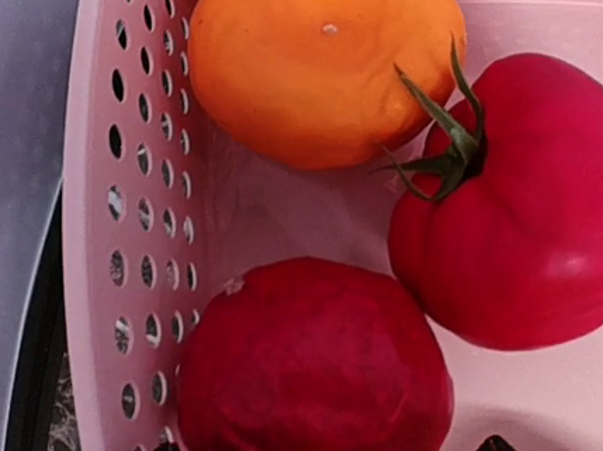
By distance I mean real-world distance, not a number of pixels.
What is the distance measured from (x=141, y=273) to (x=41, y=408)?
10.9 centimetres

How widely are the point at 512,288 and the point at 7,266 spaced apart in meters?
0.21

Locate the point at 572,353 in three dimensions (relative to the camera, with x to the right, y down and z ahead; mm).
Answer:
(102, 49, 158)

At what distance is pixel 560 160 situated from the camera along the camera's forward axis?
9.3 cm

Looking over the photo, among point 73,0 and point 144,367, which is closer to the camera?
point 144,367

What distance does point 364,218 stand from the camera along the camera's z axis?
170 mm

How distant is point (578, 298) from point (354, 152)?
6.9 cm

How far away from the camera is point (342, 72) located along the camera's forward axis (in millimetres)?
117

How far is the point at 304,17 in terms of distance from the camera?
0.12 metres

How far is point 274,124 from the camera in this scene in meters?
0.12

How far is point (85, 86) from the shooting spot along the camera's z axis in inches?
3.69

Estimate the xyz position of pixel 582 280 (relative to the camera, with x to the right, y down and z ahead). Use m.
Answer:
(0.061, 0.012, 0.092)

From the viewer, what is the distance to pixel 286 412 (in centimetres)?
9.2

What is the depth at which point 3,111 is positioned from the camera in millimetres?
173

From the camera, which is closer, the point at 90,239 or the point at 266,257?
the point at 90,239

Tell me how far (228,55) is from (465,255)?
0.08 metres

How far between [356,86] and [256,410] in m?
0.08

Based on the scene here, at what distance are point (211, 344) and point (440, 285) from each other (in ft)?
0.18

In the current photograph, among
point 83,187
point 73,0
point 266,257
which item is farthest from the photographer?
point 73,0

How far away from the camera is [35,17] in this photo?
174 millimetres

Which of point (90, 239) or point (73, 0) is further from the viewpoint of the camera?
point (73, 0)

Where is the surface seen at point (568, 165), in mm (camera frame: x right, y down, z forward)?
(57, -13, 92)

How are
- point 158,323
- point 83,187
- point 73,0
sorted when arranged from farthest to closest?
point 73,0 → point 158,323 → point 83,187
